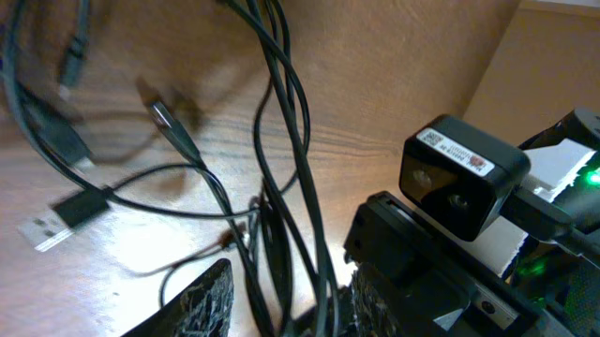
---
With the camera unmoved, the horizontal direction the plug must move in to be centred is right.
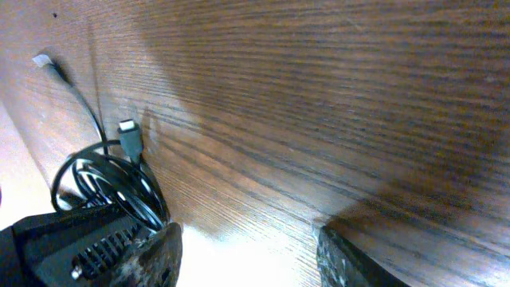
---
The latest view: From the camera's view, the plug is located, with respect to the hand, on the left.
